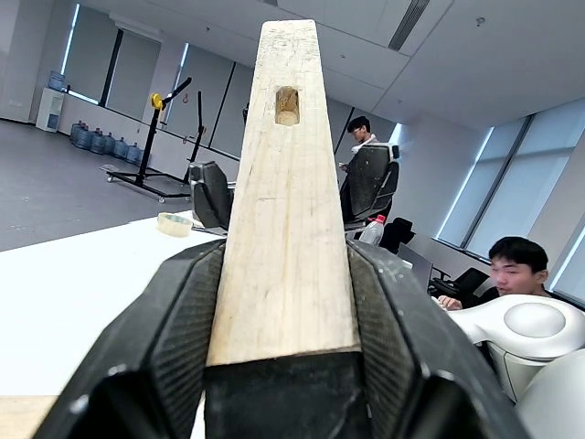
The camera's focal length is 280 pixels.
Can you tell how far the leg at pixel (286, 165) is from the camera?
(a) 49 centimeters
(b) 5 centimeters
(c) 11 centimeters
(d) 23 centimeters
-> (c)
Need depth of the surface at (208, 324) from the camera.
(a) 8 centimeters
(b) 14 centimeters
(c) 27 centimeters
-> (a)
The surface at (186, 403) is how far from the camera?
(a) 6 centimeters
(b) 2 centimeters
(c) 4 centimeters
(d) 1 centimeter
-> (a)
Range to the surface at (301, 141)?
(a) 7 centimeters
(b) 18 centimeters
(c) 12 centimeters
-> (c)
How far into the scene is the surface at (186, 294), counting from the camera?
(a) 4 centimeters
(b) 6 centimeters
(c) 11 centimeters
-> (b)
